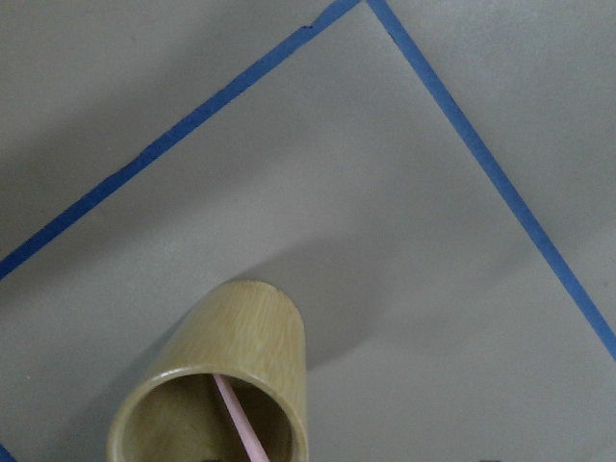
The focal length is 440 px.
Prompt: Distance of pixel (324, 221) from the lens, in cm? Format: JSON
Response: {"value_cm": 30.1}

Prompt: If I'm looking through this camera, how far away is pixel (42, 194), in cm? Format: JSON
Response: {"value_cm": 29.3}

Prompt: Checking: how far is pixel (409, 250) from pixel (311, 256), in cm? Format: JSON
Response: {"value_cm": 6.8}

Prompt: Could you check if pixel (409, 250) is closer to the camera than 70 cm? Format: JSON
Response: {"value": true}

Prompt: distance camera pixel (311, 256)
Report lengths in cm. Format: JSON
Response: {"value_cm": 30.4}

